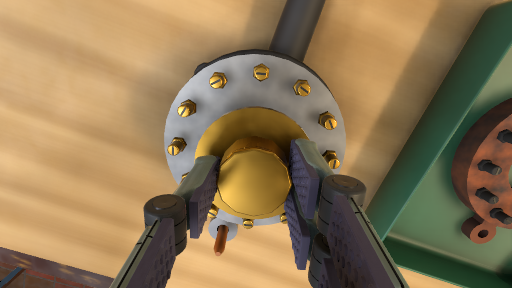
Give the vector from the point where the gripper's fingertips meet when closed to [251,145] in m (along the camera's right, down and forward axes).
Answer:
(-0.001, -0.022, 0.000)

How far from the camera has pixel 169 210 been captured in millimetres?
89

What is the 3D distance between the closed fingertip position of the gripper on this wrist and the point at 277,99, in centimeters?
6.8

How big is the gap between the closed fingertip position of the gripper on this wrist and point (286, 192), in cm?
1.8

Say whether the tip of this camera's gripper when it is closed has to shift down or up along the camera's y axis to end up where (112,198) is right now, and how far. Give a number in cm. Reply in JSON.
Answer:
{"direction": "down", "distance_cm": 3.5}

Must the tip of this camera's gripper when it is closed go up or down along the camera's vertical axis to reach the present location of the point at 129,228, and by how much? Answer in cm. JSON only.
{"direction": "down", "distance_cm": 7.1}

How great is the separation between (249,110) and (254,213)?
5.6cm

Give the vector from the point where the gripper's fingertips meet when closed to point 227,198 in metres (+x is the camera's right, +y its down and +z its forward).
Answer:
(-0.013, 0.006, 0.004)

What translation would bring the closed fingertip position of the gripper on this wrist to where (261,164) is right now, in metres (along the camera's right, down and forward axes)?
(0.004, -0.012, -0.002)

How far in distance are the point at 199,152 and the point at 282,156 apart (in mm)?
49

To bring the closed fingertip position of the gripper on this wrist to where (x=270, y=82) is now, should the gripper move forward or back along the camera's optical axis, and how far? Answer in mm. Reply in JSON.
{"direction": "forward", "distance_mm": 37}

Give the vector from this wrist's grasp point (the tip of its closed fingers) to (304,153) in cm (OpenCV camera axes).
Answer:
(2.4, -1.8, -1.2)

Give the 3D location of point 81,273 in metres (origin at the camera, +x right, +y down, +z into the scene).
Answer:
(-0.220, 0.163, 0.317)

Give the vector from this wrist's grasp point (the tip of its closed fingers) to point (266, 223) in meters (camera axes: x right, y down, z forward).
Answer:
(0.010, 0.041, 0.073)

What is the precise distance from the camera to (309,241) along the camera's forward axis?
0.103m

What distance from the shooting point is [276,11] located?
0.674ft

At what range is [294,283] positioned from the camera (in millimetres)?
300

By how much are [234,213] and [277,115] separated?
0.225 feet

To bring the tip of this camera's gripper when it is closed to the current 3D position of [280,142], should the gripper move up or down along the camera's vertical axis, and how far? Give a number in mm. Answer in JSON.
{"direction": "up", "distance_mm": 23}

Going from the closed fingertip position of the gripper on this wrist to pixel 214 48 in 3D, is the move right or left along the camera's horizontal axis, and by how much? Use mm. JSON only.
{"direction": "left", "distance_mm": 34}
